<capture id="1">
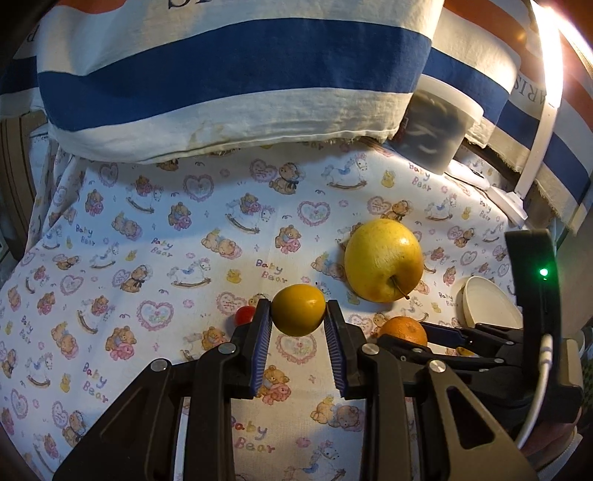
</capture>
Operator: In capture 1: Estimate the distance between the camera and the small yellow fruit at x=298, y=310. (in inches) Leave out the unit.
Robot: 4.2
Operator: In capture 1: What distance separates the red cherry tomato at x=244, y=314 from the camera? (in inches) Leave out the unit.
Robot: 7.0
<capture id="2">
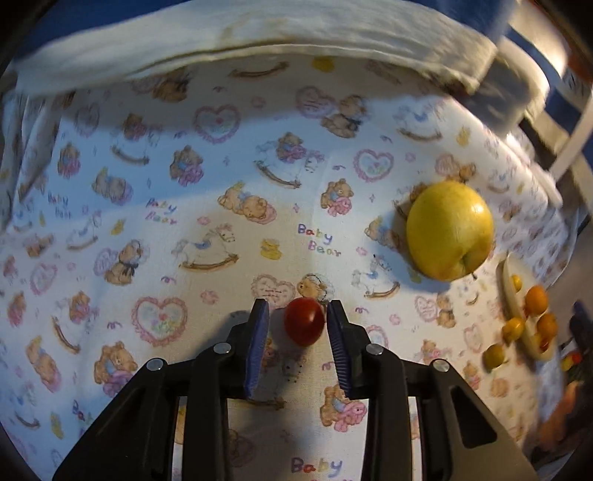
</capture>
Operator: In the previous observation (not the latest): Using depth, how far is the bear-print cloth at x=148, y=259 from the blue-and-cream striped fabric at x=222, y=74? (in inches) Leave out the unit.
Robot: 7.8
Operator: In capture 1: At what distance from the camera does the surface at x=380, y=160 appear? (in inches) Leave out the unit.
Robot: 8.2
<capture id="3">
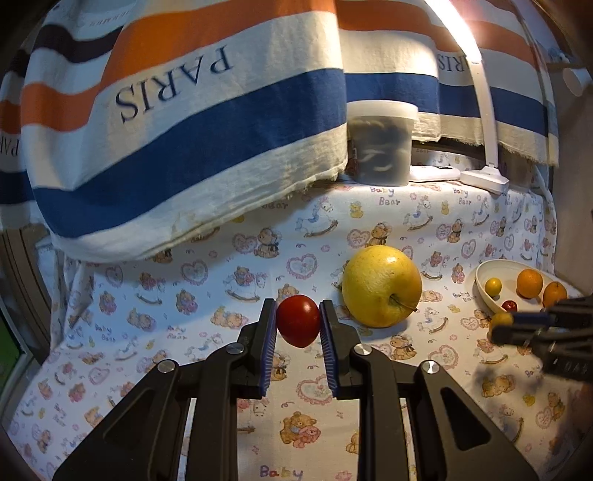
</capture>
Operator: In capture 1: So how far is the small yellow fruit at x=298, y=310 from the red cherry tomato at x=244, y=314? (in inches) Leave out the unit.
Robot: 3.4
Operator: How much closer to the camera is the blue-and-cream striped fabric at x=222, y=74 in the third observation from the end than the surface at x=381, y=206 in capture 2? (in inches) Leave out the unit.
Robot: 3.0
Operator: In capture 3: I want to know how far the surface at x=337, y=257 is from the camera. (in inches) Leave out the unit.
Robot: 10.6
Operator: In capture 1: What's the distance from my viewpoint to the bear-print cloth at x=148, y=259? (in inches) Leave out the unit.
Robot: 8.4
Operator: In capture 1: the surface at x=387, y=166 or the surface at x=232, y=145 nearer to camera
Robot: surface at x=232, y=145
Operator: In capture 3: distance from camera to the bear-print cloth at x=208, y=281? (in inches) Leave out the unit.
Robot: 10.3
